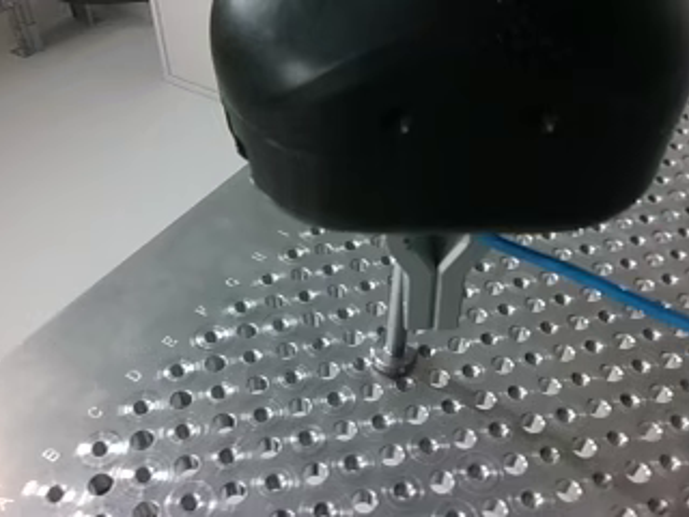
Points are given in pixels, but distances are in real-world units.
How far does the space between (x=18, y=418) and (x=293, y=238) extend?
0.458 feet

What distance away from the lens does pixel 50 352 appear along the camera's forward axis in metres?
0.269

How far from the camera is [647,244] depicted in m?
0.326

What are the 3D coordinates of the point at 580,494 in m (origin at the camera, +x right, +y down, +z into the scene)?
(0.084, 0.084, 0.228)

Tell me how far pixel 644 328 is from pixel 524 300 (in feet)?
0.177

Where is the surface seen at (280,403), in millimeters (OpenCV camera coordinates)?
(-24, 56, 253)

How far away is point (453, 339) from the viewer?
0.917ft

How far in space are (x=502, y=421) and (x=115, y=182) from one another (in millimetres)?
1385

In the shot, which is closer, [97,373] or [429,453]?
[429,453]

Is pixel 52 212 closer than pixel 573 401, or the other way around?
pixel 573 401

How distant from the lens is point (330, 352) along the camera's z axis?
271 millimetres

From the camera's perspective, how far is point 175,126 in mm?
1658

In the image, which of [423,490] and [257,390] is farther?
[257,390]

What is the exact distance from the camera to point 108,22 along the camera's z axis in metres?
2.031

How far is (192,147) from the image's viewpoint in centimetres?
159.7

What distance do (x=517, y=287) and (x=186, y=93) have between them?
5.273ft

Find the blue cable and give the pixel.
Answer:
[662, 315]

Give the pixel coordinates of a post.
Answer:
[397, 332]

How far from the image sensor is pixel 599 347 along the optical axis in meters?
0.279
